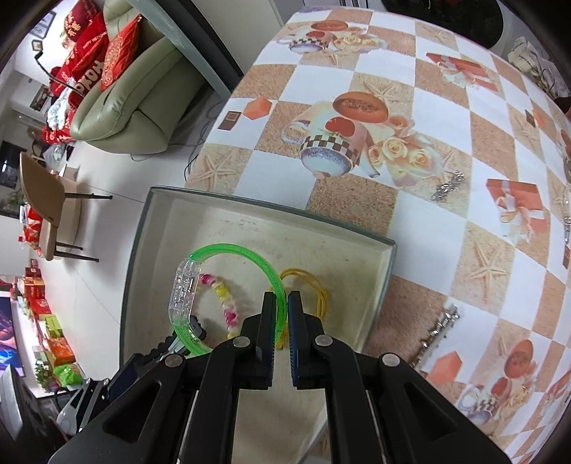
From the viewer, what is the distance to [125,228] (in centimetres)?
106.3

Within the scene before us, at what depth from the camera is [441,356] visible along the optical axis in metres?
0.12

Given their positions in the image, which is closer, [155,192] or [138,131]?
[155,192]

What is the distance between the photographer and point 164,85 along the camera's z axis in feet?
1.95

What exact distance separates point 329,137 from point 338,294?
13.1 centimetres

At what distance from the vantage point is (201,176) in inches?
8.11

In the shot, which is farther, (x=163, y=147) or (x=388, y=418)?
(x=163, y=147)

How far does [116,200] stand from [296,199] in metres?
1.48

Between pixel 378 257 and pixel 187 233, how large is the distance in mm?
170

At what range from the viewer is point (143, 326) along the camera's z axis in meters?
0.20

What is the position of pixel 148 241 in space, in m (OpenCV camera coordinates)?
(-0.132, -0.002, 0.193)

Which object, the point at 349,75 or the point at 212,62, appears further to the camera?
the point at 212,62

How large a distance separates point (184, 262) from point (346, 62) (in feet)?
0.85

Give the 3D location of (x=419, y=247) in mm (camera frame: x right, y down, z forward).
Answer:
(105, 3, 142)

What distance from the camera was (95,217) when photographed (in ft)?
4.01

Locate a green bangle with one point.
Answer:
(228, 296)

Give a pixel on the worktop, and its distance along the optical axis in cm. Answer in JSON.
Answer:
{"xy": [446, 118], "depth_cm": 13.9}

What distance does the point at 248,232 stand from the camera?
18.0 centimetres

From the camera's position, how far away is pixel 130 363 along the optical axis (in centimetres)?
14.3
